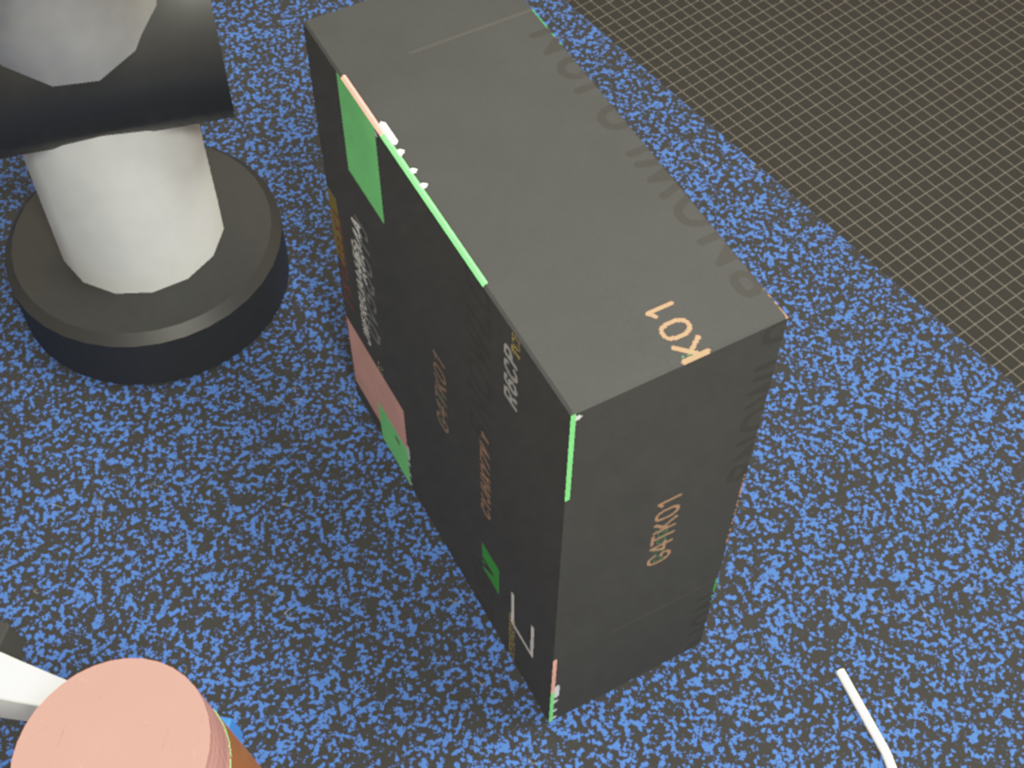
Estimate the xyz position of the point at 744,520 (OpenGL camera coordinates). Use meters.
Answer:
(0.094, -0.055, -0.564)

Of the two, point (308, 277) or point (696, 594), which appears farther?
point (308, 277)

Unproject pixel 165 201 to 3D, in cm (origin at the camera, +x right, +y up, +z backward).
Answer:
(-13.7, 7.2, -55.1)

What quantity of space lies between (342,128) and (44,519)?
0.226 metres

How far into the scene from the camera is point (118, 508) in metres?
0.566

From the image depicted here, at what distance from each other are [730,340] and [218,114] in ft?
0.795

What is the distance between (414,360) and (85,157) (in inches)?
6.02

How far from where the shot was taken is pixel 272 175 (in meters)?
0.673

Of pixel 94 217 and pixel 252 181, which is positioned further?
pixel 252 181

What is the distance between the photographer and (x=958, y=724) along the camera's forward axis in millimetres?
515

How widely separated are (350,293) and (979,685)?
0.279 metres

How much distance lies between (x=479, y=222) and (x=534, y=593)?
13.4 centimetres

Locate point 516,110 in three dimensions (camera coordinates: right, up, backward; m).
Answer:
(0.001, 0.080, -0.411)

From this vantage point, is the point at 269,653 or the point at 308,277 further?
the point at 308,277

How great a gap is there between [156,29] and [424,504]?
0.209 meters

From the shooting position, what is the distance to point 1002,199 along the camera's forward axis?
192.9 cm

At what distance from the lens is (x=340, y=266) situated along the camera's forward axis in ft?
1.728

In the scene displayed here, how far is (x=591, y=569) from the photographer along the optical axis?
0.427m

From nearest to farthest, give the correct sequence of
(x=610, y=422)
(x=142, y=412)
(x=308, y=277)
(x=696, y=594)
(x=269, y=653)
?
1. (x=610, y=422)
2. (x=696, y=594)
3. (x=269, y=653)
4. (x=142, y=412)
5. (x=308, y=277)

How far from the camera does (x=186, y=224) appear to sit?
57.1cm

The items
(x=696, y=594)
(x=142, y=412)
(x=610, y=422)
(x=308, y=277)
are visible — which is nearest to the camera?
(x=610, y=422)

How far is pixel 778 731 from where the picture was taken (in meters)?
0.513

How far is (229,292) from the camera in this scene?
0.586 m
